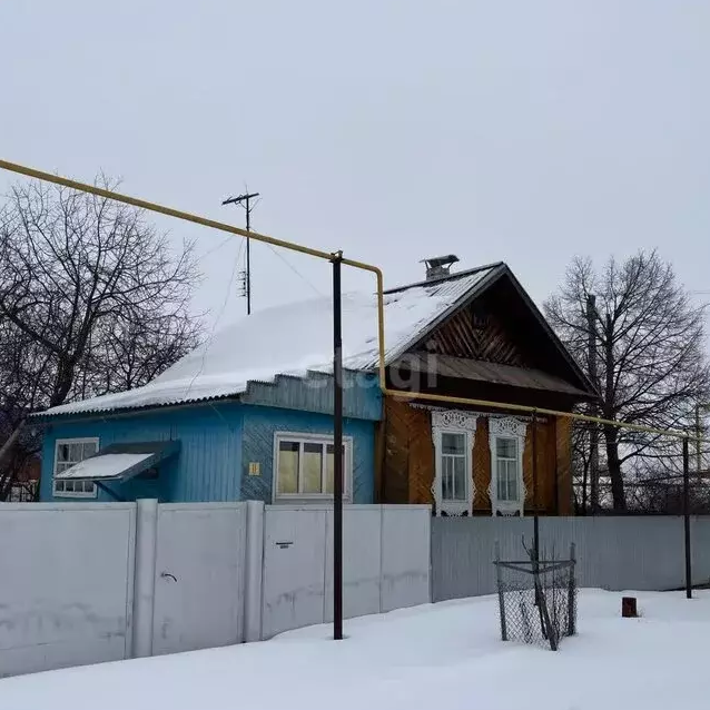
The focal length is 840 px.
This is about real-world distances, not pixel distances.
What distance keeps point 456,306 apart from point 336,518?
23.6ft

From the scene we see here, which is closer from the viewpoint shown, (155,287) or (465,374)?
(465,374)

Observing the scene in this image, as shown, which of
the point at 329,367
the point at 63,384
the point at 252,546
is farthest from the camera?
the point at 63,384

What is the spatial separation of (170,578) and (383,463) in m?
6.04

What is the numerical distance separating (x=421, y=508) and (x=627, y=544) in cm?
600

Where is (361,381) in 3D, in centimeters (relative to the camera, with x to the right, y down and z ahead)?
(10, 42, 1363)

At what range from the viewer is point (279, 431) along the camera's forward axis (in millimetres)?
12393

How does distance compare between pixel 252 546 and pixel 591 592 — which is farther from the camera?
pixel 591 592

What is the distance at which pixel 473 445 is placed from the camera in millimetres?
15669

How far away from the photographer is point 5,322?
21.6 metres

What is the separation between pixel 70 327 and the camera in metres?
21.7

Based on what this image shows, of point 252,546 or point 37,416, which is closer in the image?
point 252,546

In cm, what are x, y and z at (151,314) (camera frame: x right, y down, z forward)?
(-561, -112, 2338)

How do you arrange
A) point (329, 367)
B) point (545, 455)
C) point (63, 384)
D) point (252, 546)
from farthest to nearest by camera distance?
1. point (63, 384)
2. point (545, 455)
3. point (329, 367)
4. point (252, 546)

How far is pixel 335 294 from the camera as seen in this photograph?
9.72 m

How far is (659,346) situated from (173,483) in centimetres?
1710

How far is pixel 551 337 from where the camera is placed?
1782 cm

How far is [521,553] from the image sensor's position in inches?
528

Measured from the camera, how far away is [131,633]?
8.18m

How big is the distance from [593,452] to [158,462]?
593 inches

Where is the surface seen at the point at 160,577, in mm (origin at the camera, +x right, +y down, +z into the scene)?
(-1956, 2238, 8472)

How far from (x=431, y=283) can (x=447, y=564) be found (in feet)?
26.7

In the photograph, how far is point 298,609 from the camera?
32.1 feet
